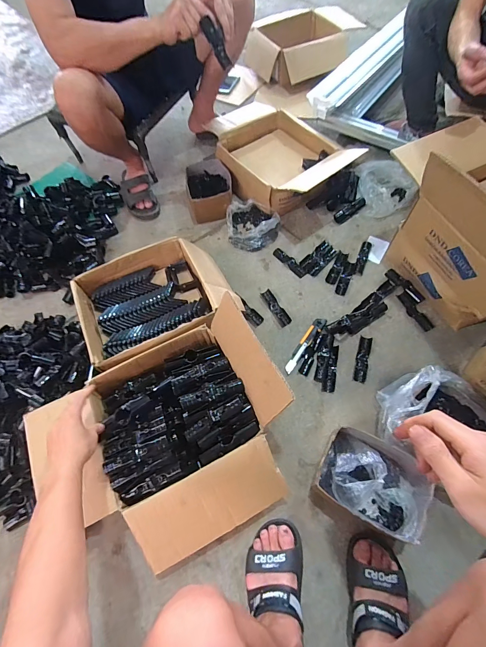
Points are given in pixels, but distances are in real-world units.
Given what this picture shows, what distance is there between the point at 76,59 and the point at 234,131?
1.678 ft

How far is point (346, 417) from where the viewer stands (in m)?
0.783

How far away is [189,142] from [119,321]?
2.913 ft

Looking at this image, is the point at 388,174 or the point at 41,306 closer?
the point at 41,306

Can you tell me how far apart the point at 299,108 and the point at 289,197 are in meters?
0.653

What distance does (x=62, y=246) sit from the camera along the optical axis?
3.285 feet

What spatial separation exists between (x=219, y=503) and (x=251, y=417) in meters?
0.175

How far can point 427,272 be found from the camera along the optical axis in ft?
2.711

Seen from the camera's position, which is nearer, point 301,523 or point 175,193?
point 301,523

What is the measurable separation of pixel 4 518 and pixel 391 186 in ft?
4.797

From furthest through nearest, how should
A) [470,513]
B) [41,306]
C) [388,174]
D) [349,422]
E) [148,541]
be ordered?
[388,174] → [41,306] → [349,422] → [148,541] → [470,513]

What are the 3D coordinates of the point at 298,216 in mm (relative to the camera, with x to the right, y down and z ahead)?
(191, -368, 1090)

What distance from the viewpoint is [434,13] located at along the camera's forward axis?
0.870 metres

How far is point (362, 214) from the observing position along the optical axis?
104.6 centimetres

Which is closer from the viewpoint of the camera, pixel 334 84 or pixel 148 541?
pixel 148 541

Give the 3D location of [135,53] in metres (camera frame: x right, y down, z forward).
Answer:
(-0.269, -0.680, 0.797)

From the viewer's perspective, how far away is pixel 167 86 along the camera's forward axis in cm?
106.3

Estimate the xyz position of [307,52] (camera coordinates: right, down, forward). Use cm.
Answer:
(26.9, -112.2, 131.0)

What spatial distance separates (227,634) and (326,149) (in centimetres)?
121.5

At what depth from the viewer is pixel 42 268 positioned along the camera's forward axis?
0.990 meters

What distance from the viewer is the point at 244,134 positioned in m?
1.141

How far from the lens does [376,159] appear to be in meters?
1.128

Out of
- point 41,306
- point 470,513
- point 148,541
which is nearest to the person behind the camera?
point 470,513
